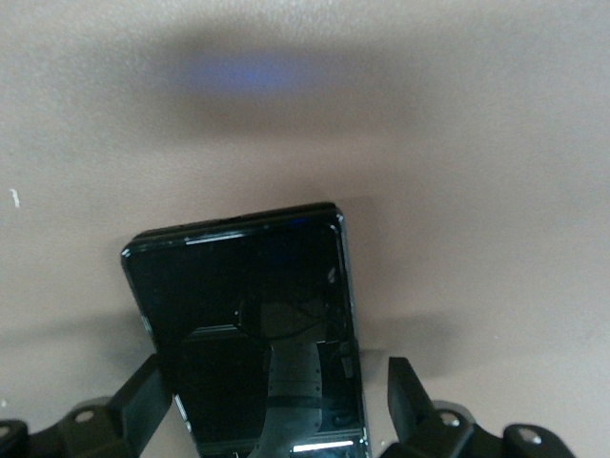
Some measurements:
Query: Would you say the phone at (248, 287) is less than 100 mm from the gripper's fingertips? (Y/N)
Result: Y
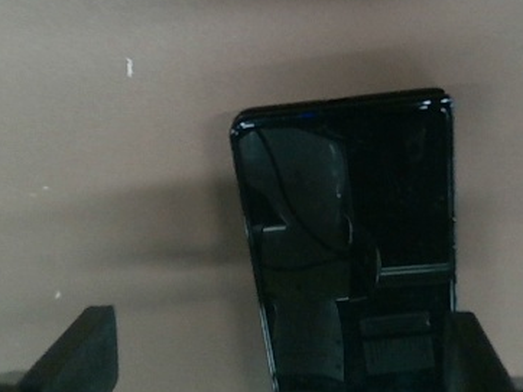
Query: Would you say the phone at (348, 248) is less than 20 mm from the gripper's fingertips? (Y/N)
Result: N
